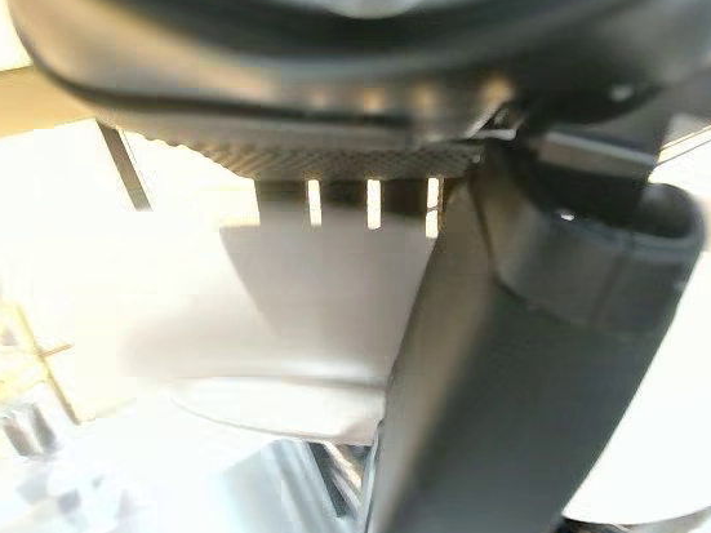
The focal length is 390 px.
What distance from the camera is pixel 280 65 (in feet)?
0.15

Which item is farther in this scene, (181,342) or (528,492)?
(181,342)

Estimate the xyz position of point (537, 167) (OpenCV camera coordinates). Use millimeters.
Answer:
(22, -12, 47)

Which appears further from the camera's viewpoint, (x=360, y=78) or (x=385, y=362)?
(x=385, y=362)

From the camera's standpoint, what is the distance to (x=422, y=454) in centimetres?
5.9

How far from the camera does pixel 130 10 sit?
0.04m

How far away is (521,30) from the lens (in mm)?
42

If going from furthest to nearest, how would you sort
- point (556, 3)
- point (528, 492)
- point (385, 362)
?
point (385, 362)
point (528, 492)
point (556, 3)

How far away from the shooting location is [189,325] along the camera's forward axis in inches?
4.17

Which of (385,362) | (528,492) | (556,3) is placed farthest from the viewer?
(385,362)

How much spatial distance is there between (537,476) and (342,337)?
0.157 feet

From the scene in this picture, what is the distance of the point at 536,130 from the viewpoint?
4.9 cm

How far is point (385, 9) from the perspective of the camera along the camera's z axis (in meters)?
0.04

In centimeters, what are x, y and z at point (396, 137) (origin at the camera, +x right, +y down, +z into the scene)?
(0.6, -1.8, 5.6)

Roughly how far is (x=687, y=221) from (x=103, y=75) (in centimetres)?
7.3

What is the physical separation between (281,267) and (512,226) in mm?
61

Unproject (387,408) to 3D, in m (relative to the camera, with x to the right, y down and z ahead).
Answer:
(0.006, 0.029, 0.076)

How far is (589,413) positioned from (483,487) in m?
0.02

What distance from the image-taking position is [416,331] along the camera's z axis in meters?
0.07

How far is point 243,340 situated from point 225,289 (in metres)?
0.01

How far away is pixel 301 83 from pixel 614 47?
35 mm

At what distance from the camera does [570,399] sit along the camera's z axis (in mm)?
50

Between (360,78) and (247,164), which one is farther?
(247,164)
